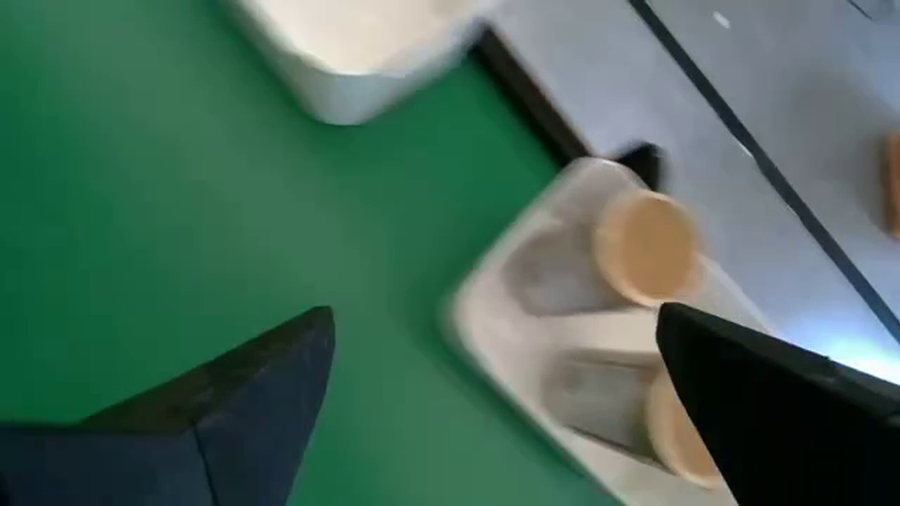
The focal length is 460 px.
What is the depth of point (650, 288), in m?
0.221
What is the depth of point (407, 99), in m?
0.327
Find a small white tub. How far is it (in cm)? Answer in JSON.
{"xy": [355, 49], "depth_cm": 31.9}
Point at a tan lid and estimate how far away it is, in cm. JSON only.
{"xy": [644, 231], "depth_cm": 22.6}
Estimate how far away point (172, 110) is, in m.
0.281
